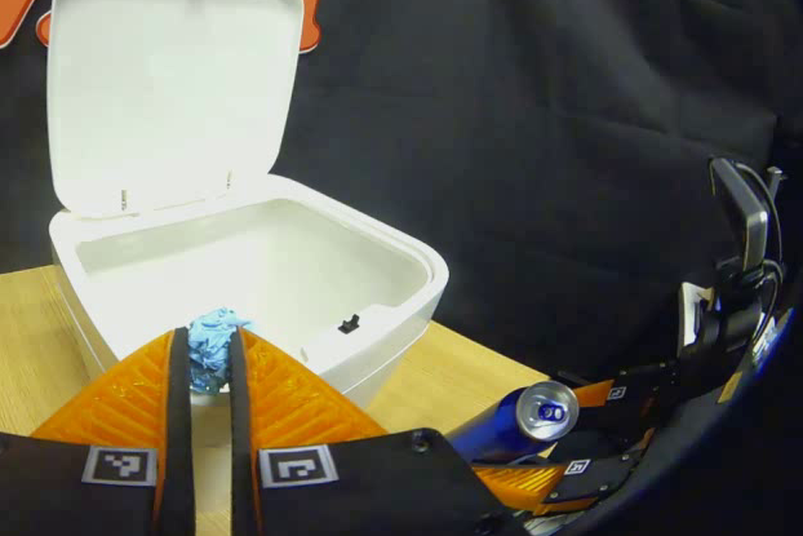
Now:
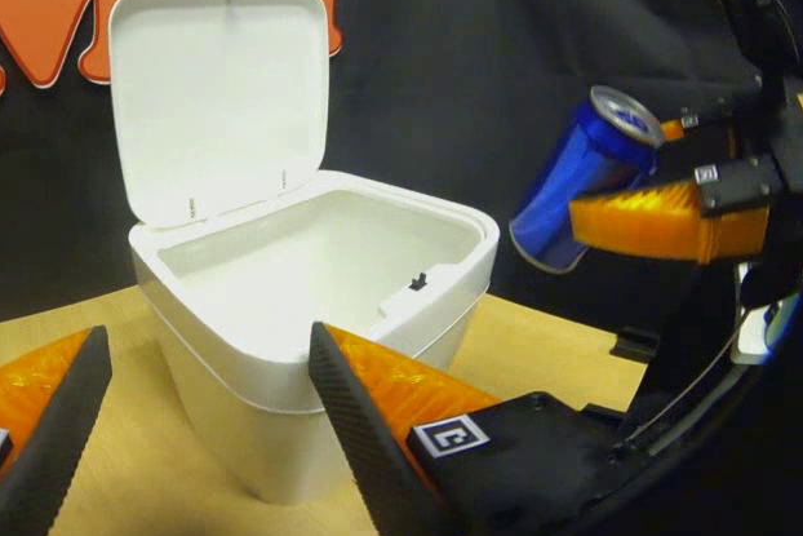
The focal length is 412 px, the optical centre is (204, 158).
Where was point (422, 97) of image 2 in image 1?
[391, 108]
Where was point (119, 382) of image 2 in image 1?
[41, 362]
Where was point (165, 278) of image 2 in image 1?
[72, 270]
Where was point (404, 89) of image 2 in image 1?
[374, 97]
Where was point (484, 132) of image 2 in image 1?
[449, 153]
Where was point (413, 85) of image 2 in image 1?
[384, 95]
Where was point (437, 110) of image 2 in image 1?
[404, 123]
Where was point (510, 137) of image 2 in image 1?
[475, 162]
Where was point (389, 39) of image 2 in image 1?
[368, 44]
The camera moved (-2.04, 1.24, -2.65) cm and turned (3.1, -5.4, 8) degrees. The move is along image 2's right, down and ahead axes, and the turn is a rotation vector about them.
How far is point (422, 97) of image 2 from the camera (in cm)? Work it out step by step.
In image 1: (391, 108)
Lens distortion: too large to triangulate
Estimated depth ≈ 69.1 cm
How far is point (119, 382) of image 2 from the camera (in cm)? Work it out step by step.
In image 1: (41, 362)
Lens distortion: too large to triangulate
Estimated depth ≈ 46.6 cm
